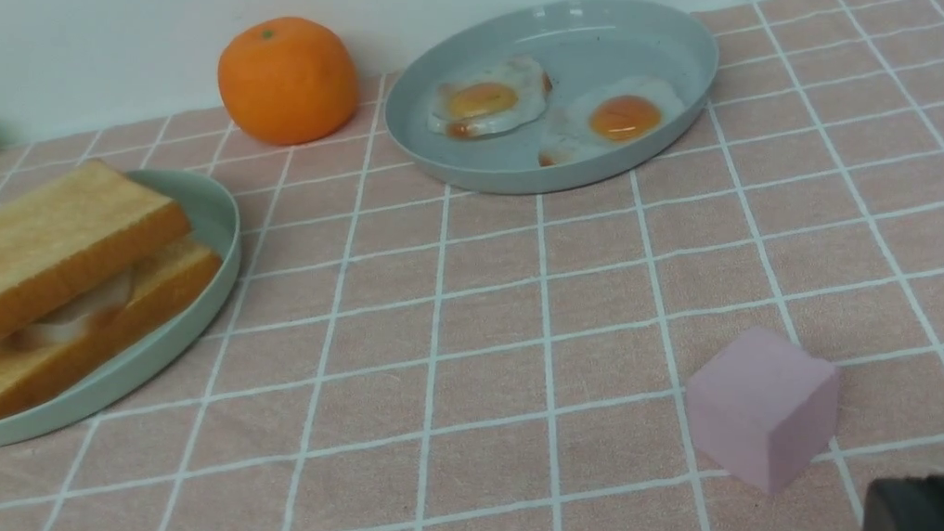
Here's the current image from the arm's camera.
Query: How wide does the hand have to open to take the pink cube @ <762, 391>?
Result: about 0.050 meters
